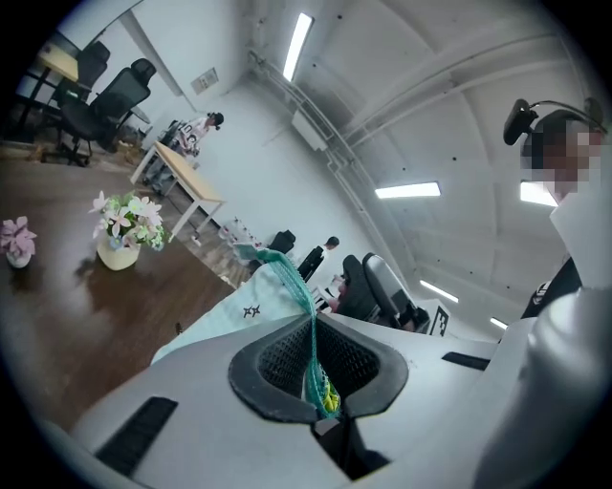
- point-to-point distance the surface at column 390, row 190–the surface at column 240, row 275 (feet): 9.7
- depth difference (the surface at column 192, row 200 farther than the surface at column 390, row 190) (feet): 1.9
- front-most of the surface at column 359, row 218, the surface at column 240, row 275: surface at column 240, row 275
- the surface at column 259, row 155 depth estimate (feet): 9.5
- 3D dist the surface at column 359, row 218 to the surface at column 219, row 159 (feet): 12.5
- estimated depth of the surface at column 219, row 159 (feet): 8.7
